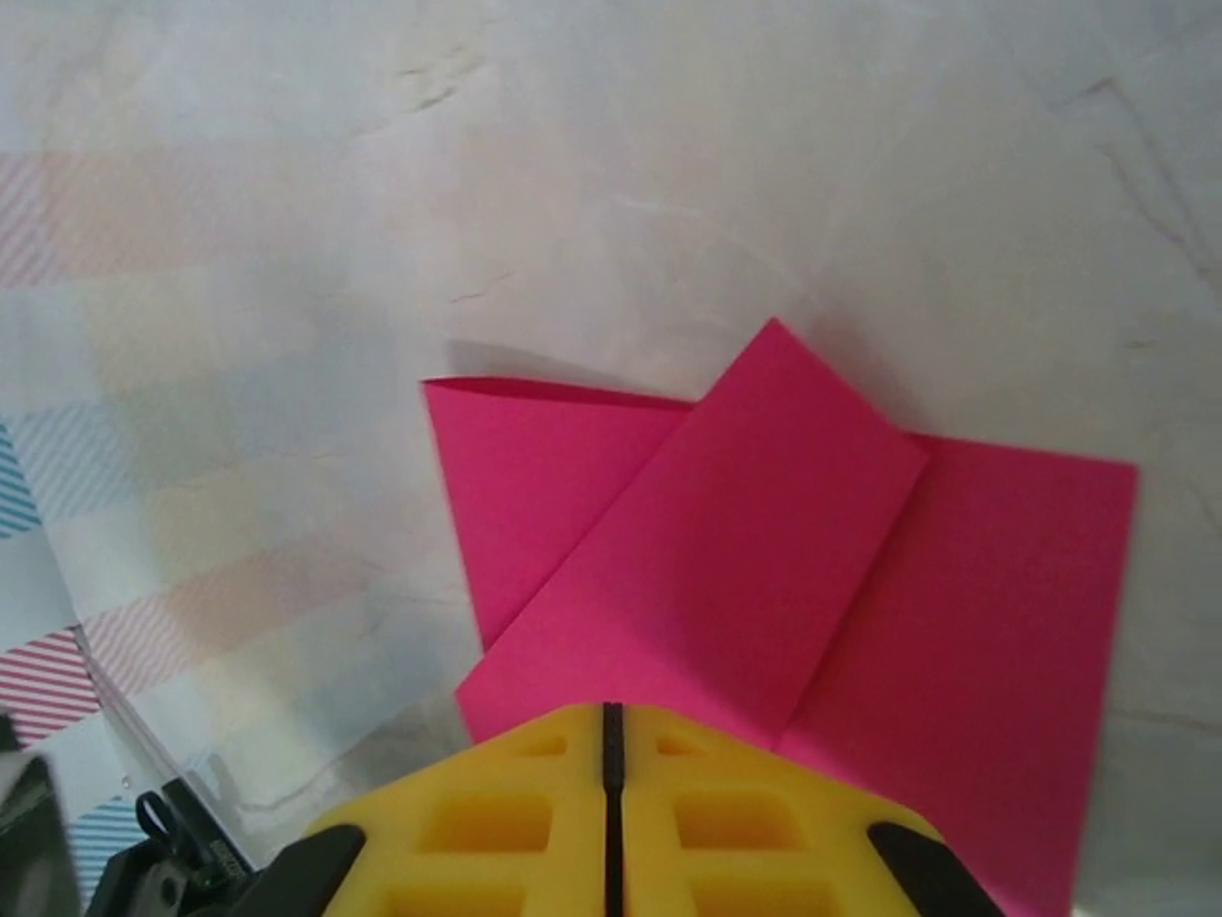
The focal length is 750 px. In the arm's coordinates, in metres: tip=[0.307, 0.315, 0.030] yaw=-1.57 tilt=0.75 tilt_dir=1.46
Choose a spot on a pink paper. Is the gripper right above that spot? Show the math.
Pink paper: at (697, 602)
Where the gripper would land: (685, 687)
Gap right in the picture ≈ 0.002 m
Gap up in the picture ≈ 0.014 m
Picture right, in the arm's axes = (cos(yaw), sin(yaw)) = (cos(-1.57), sin(-1.57)) = (0.001, -1.000)
Picture up, in the arm's axes = (-sin(yaw), cos(yaw)) = (1.000, 0.001)
Move = gap right × picture right + gap up × picture up = 0.002 × (0.001, -1.000) + 0.014 × (1.000, 0.001) = (0.014, -0.002) m
New position = tip + move = (0.307, 0.315) + (0.014, -0.002) = (0.321, 0.313) m
Length of the move = √(0.014² + (-0.002)²) = 0.014 m
Lined up (within 0.02 m)? 0.014 < 0.02, so yes
